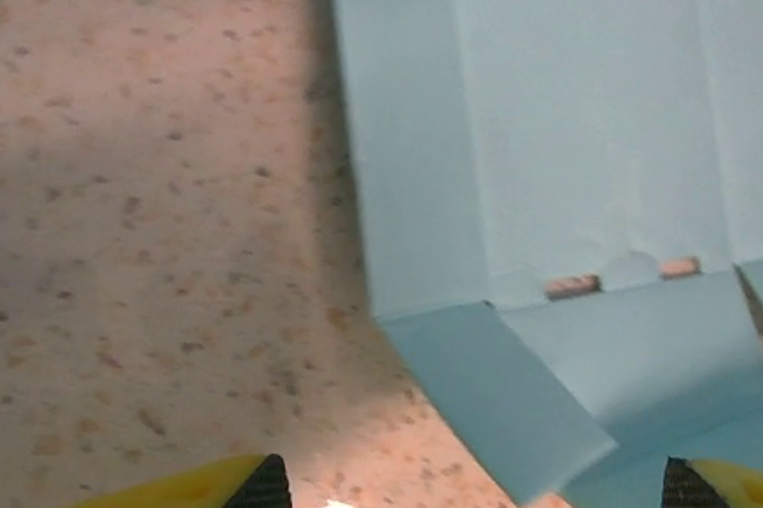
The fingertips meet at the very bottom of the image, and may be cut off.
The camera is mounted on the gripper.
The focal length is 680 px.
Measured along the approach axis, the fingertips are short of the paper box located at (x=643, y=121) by 13.2 cm.
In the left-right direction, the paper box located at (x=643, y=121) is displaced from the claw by 4.9 cm to the right.
